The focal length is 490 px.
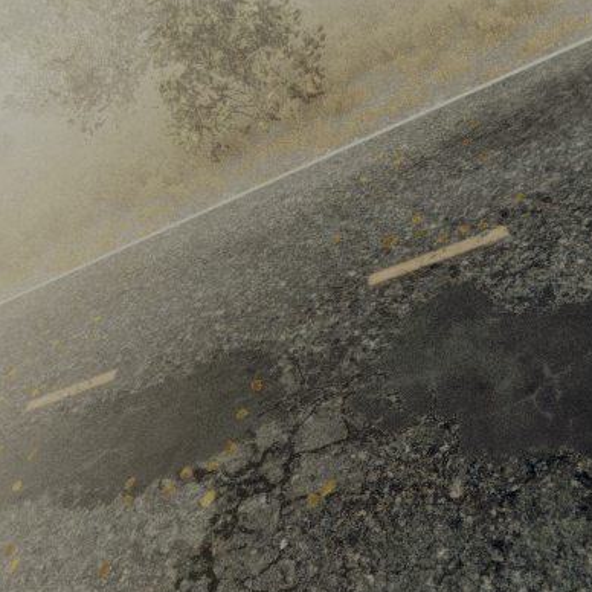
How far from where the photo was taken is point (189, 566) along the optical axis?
4.17 metres

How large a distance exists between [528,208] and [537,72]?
10.4ft

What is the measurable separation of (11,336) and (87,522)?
534cm

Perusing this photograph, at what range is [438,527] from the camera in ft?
10.7

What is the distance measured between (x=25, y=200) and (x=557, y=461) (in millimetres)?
17651

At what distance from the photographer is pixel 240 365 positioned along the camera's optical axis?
17.9 feet

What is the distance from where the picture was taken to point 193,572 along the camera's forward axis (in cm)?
411

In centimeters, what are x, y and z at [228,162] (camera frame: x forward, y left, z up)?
(1074, 139, 287)

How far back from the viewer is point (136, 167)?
12907 mm

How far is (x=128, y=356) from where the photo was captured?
679cm

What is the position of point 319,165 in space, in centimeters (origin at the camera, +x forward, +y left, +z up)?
(808, -43, 217)

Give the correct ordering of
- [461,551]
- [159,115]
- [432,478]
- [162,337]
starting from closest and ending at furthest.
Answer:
[461,551] < [432,478] < [162,337] < [159,115]

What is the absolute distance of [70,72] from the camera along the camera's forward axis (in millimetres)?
11831

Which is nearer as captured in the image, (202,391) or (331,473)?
(331,473)

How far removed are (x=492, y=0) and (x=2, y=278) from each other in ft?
41.4

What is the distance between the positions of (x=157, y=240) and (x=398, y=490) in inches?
274

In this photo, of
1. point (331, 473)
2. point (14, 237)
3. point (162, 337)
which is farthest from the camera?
point (14, 237)

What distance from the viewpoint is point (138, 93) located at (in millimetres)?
18564

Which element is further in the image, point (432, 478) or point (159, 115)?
point (159, 115)

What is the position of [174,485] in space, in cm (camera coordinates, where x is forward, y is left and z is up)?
(482, 110, -178)

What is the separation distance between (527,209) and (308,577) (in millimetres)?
3882

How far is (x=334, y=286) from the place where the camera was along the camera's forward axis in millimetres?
5533

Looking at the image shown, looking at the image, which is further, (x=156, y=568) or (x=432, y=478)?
(x=156, y=568)
